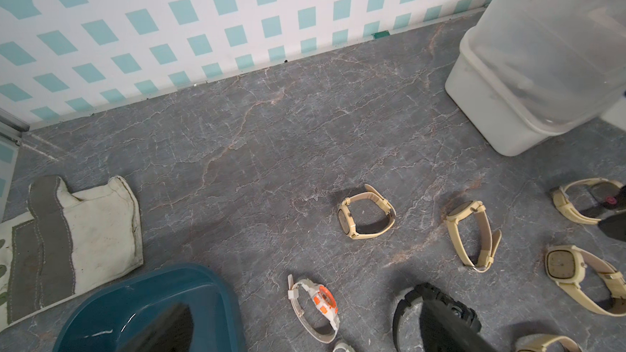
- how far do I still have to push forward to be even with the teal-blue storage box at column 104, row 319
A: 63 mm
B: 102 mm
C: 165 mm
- B: 102 mm
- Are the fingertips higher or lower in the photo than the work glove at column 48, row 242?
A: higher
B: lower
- B: lower
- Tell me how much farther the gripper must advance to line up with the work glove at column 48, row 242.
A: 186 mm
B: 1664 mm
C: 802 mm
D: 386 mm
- A: 186 mm
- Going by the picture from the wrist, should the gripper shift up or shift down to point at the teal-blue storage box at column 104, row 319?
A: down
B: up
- A: down
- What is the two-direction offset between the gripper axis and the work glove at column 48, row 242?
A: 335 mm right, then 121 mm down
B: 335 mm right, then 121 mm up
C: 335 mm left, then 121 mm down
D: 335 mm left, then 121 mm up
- C: 335 mm left, then 121 mm down
